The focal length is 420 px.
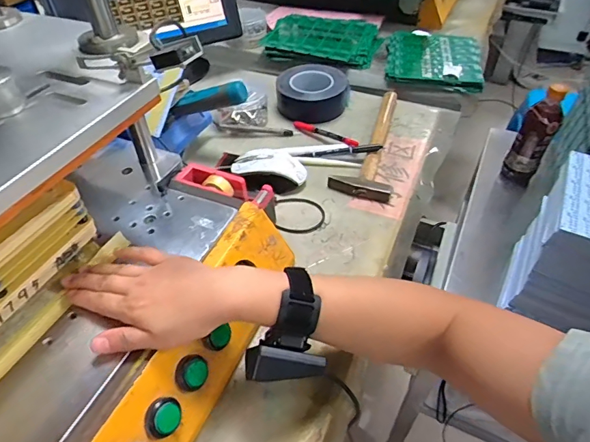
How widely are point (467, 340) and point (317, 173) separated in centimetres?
37.7

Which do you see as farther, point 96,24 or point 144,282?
point 96,24

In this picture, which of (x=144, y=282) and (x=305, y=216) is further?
(x=305, y=216)

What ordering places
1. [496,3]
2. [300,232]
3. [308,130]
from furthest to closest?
[496,3], [308,130], [300,232]

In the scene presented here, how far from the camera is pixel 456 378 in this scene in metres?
0.362

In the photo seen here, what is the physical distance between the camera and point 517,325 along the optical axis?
355mm

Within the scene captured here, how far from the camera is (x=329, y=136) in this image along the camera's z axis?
720 mm

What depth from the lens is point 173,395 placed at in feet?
1.242

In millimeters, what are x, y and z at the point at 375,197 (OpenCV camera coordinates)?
(120, -35, 623)

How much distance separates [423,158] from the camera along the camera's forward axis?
68.1 cm

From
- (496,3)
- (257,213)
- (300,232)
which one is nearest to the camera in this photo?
(257,213)

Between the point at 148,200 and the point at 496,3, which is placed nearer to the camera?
the point at 148,200

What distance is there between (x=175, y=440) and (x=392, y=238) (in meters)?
0.358

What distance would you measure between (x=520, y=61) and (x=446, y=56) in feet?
3.899

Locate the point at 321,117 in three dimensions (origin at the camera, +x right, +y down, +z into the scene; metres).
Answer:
(0.050, -0.197, 0.803)

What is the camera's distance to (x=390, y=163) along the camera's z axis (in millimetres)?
689

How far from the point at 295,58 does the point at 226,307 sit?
0.729 metres

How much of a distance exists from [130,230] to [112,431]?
22.2 cm

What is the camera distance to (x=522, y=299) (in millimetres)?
560

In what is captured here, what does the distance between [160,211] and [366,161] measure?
32.9 centimetres

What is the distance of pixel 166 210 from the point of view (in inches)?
19.69

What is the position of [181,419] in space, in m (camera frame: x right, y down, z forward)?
(-0.102, 0.179, 0.379)

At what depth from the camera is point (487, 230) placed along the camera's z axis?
73.9cm
